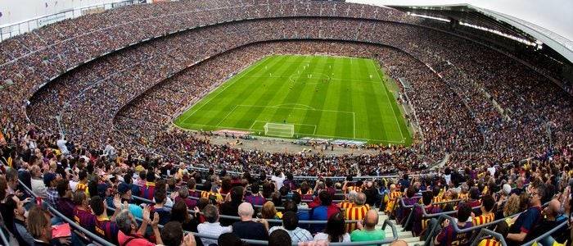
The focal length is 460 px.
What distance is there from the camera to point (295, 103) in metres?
52.8

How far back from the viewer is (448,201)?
30.4ft

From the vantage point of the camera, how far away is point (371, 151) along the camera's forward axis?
38.3m

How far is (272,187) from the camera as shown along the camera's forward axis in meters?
10.7

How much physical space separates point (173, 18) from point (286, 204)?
73794 mm

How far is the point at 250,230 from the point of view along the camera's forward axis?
633 centimetres

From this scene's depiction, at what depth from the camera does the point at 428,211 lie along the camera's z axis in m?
9.30

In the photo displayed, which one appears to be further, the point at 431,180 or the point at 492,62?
the point at 492,62

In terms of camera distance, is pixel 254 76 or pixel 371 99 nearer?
pixel 371 99

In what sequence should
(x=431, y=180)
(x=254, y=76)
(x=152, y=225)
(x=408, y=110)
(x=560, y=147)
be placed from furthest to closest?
1. (x=254, y=76)
2. (x=408, y=110)
3. (x=560, y=147)
4. (x=431, y=180)
5. (x=152, y=225)

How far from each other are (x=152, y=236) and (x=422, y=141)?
35.9m

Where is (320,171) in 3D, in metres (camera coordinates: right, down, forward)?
(2.16, 3.10, 29.05)

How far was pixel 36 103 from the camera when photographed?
37562 millimetres

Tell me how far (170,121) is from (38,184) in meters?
36.5

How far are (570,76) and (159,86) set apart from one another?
4273 cm

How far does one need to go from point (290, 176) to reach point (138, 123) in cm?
3186

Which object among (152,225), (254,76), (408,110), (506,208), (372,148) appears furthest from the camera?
(254,76)

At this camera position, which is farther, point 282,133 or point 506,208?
point 282,133

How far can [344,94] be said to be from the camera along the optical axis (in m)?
57.2

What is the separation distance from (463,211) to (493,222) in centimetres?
43

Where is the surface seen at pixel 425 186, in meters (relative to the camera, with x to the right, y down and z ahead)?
(4.21, 1.93, 13.87)

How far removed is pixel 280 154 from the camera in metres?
34.4

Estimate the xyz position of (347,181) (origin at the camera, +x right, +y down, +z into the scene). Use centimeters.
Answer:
(186, 179, 1393)
